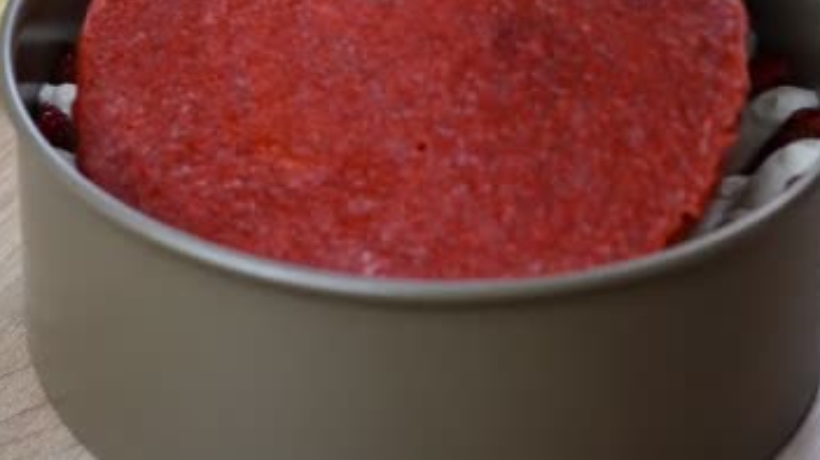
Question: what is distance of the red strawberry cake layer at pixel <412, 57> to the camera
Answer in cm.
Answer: 70.6 cm

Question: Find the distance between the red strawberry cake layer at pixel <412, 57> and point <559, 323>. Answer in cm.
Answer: 8.5 cm

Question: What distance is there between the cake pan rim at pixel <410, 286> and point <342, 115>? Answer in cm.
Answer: 7.0 cm

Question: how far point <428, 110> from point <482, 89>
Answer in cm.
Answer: 1.4 cm

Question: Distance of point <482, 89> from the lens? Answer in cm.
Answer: 69.8 cm

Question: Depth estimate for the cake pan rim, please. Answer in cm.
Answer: 64.4 cm

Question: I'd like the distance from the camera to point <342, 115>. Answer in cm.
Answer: 70.1 cm

